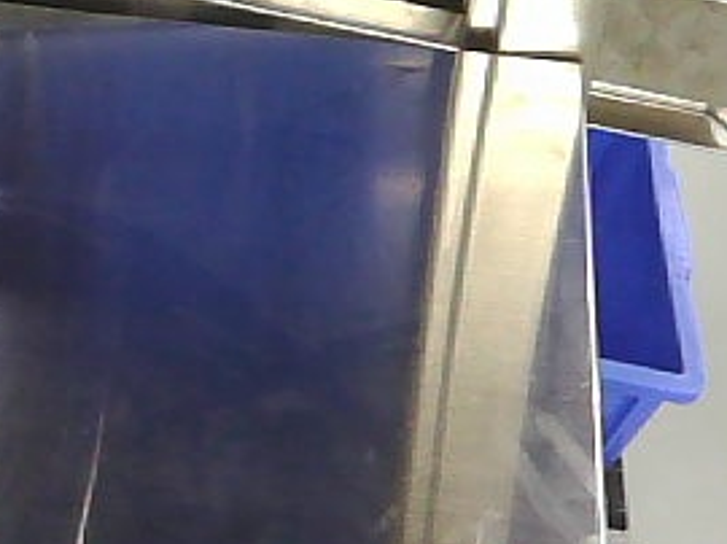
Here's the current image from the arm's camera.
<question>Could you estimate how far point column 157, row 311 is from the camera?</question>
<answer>50.0 cm</answer>
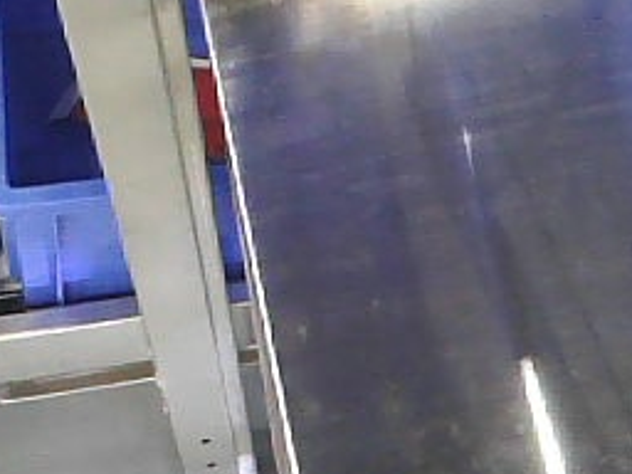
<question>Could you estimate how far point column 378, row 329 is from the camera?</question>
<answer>48.4 cm</answer>
